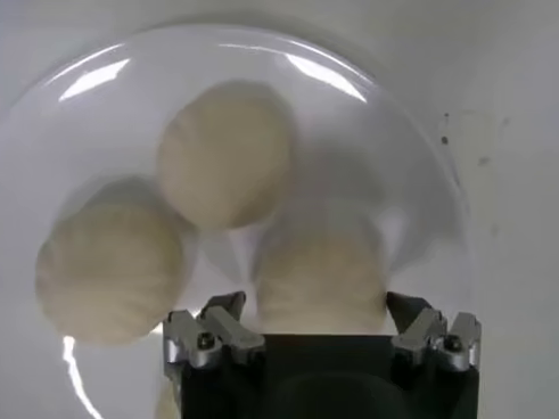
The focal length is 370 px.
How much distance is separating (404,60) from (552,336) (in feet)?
0.71

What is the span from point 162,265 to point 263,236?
7.1 cm

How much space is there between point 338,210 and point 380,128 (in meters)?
0.06

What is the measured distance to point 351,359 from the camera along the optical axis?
0.14 meters

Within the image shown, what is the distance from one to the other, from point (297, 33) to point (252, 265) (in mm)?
158

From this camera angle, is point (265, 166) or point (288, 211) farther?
point (288, 211)

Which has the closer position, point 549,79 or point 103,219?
point 103,219

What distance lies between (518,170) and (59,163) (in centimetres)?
29.6

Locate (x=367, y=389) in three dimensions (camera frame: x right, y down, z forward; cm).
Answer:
(3.0, 6.1, 12.4)

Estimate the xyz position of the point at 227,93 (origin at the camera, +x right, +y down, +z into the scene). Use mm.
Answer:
(-31, -68, 222)

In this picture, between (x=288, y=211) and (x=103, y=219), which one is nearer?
(x=103, y=219)

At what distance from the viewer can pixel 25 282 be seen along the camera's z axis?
23.2 centimetres

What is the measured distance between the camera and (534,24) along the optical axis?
9.87 inches

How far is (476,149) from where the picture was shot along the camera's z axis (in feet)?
0.81

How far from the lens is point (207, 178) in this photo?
22.2 centimetres

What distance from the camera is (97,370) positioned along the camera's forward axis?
9.34 inches

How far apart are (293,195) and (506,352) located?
18.1 cm

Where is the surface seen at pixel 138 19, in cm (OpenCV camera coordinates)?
(-8.9, -12.0, 24.1)

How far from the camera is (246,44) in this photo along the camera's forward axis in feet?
0.69

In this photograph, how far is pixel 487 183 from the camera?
0.25 metres

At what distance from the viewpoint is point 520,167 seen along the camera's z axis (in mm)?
249
